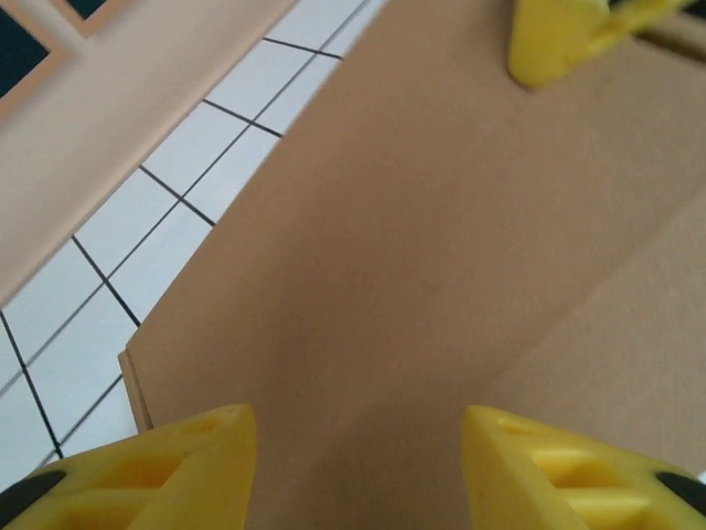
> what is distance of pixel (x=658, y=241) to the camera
~0.125 meters
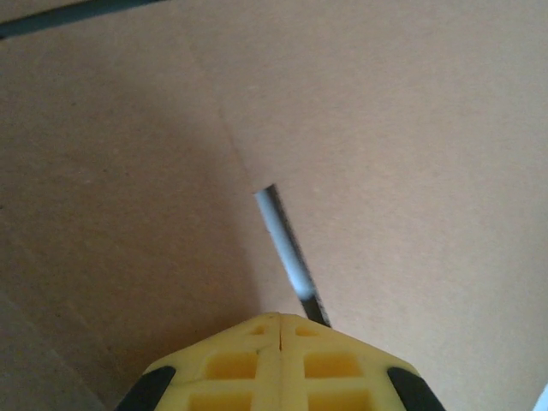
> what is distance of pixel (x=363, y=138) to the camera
~0.135 meters
